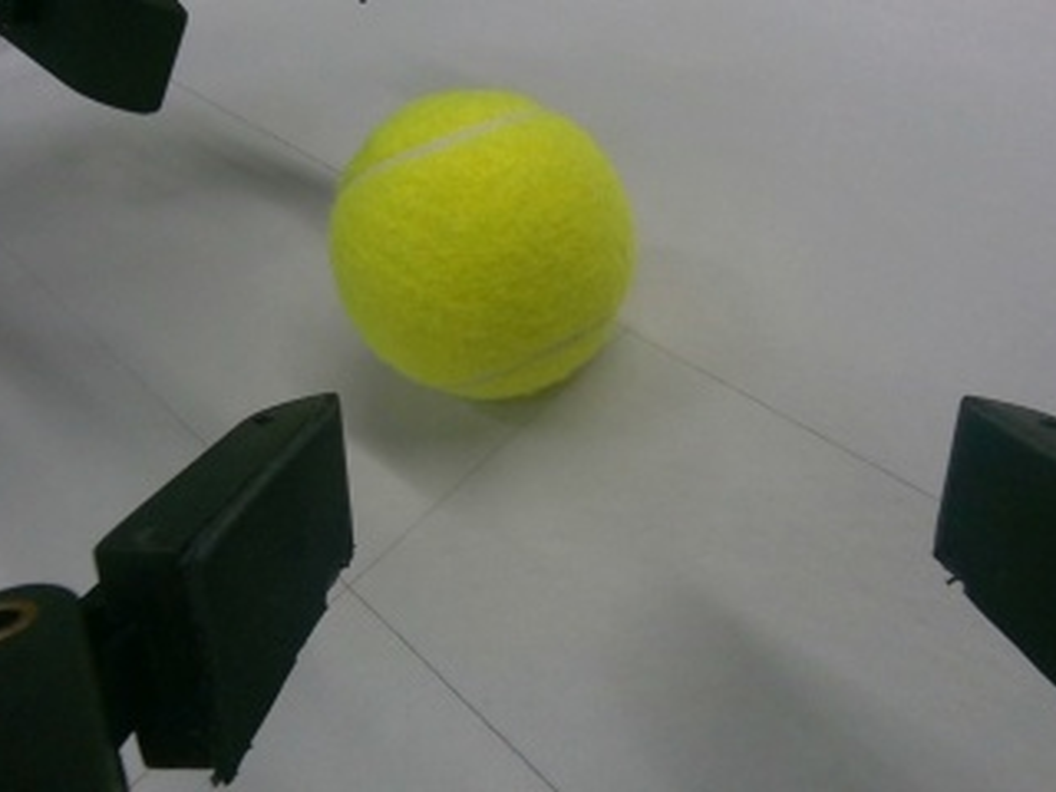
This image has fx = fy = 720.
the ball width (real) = 6.2 cm
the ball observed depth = 13.1 cm
